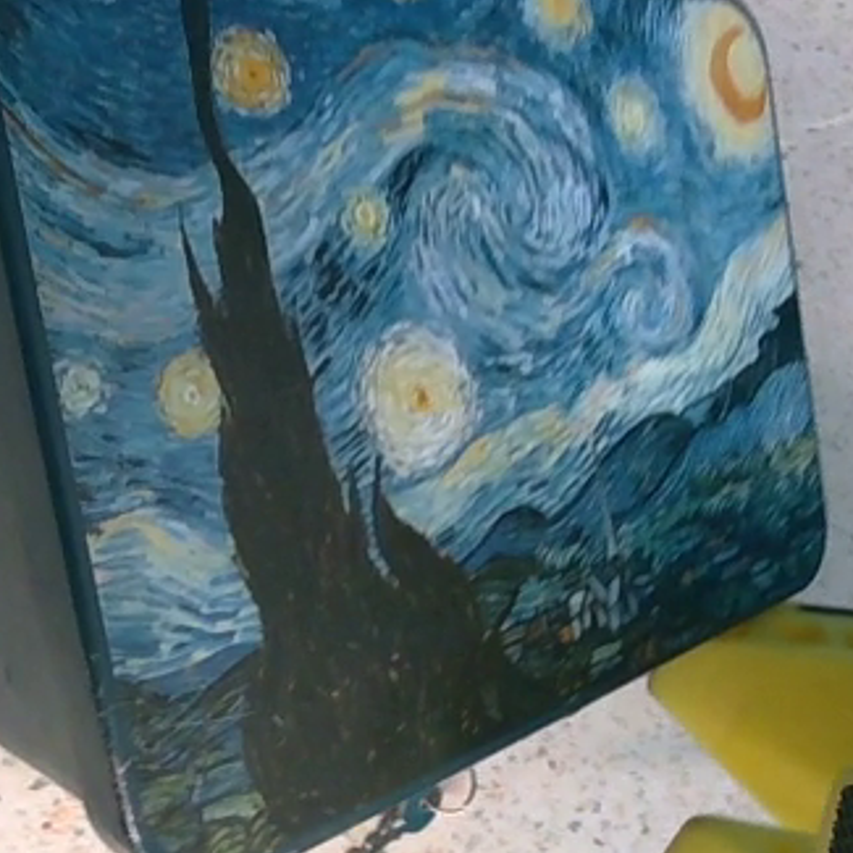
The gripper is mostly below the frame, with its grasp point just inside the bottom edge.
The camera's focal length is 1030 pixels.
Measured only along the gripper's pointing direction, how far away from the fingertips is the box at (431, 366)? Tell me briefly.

Something like 8.4 centimetres.

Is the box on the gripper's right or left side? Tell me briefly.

Right for the box.

